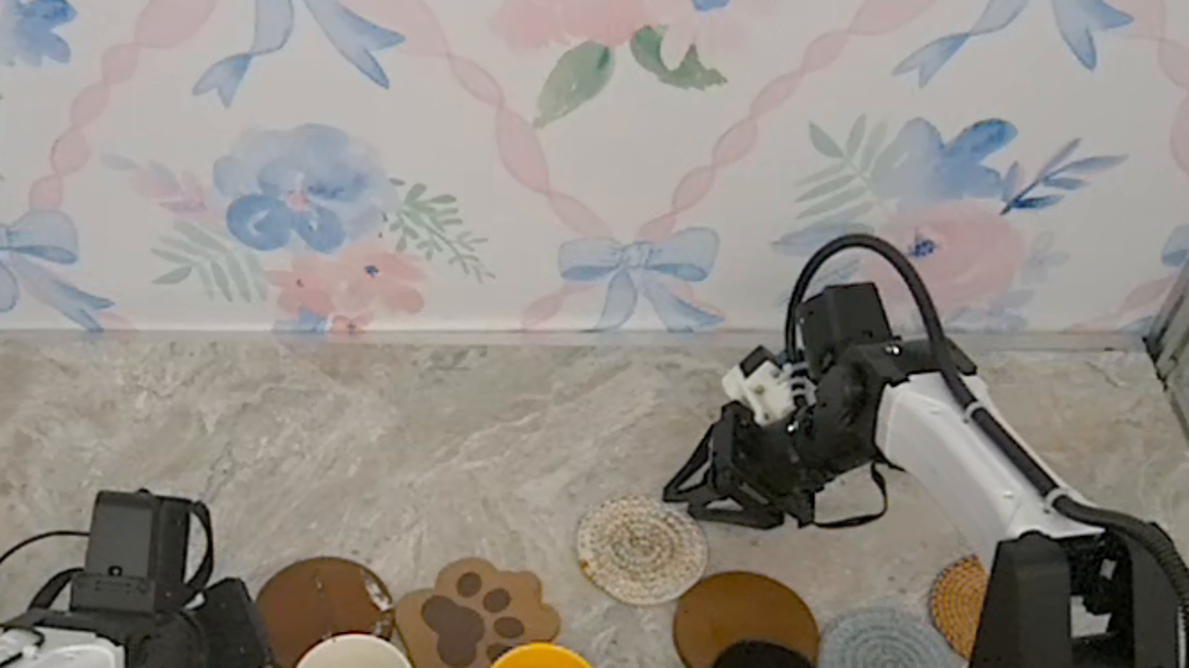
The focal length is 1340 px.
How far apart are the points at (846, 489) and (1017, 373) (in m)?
0.23
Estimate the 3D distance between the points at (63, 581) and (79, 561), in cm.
31.1
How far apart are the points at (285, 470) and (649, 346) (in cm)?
35.4
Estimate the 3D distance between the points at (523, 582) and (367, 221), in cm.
35.0
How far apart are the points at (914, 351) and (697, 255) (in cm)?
33.9
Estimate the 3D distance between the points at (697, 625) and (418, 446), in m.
0.29
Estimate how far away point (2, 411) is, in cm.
118.0
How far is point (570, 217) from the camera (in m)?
1.17
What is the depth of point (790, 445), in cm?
98.9
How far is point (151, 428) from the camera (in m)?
1.16
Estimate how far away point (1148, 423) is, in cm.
117.7
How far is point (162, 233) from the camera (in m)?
1.18
